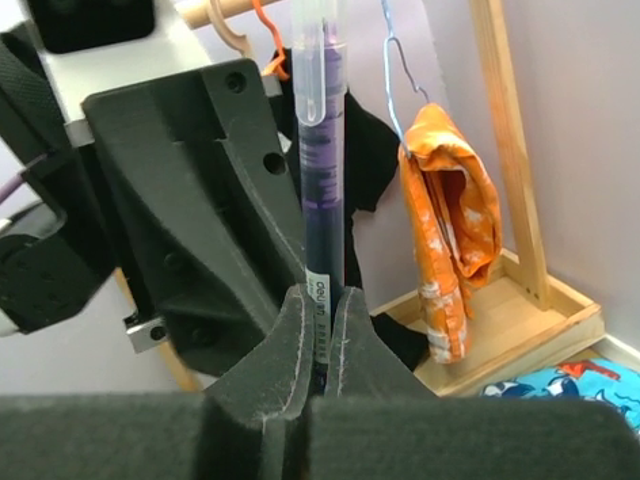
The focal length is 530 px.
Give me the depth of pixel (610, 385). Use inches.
Depth: 25.6 in.
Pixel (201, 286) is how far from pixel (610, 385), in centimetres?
Just about 64.1 cm.
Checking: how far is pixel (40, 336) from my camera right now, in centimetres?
Pixel (40, 336) sits about 77.1 cm away.
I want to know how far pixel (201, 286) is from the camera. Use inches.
Around 7.4 in.
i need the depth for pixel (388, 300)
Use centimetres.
Around 92.7 cm.
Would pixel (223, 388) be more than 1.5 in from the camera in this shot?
Yes.
